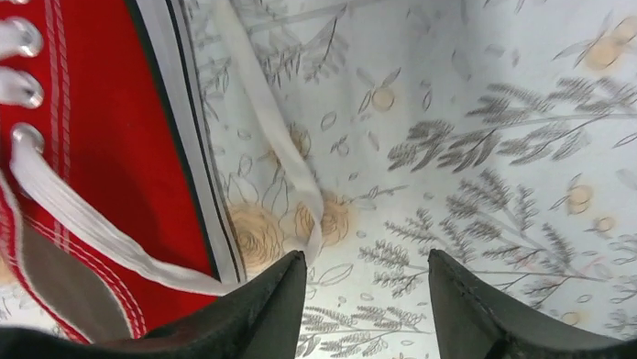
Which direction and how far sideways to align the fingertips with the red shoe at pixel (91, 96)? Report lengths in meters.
Left by 0.093 meters
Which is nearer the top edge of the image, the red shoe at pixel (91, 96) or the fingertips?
The red shoe at pixel (91, 96)
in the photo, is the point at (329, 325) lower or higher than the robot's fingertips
Lower
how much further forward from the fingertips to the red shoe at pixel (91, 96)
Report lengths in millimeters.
33 millimeters
